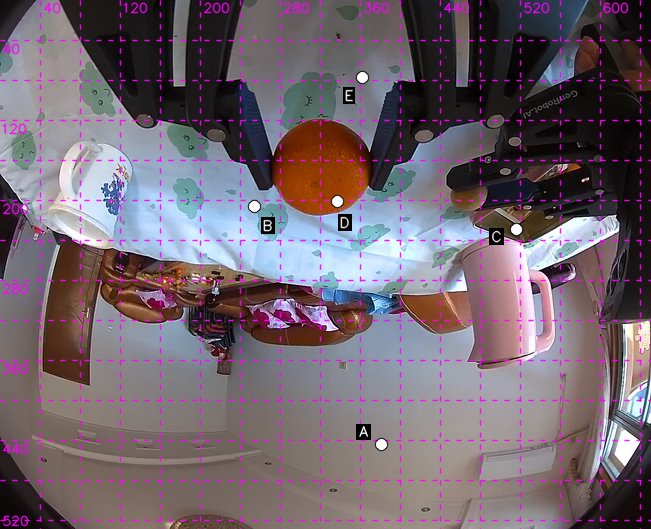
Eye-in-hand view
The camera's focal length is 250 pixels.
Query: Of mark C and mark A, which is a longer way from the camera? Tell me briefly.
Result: Mark A is deeper.
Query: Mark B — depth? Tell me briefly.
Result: The depth is 31.4 centimetres.
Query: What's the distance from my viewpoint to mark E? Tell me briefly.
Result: It's about 14.9 centimetres away.
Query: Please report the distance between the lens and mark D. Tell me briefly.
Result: Roughly 11.3 centimetres from the viewpoint.
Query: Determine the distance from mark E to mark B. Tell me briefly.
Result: Roughly 21.4 centimetres in a straight line.
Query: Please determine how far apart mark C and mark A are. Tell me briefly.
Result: About 289.5 centimetres, straight-line.
